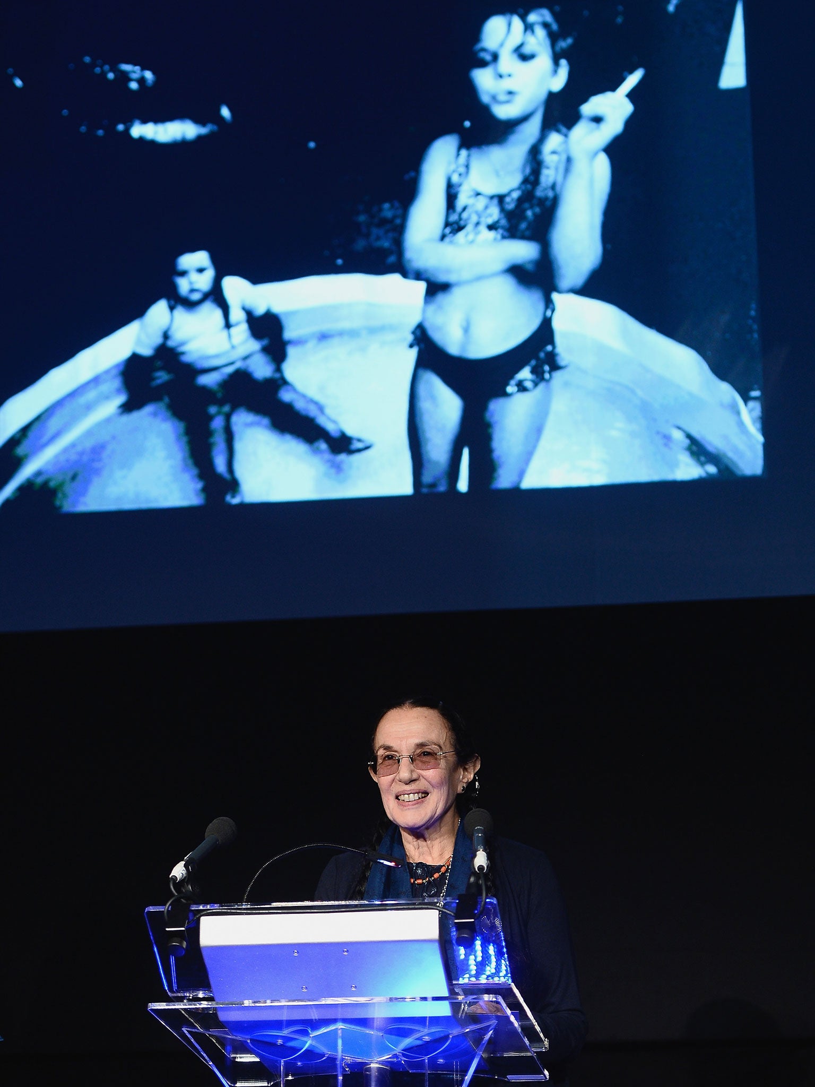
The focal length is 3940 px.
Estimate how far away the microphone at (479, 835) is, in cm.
452.2
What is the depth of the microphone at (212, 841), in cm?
452.0
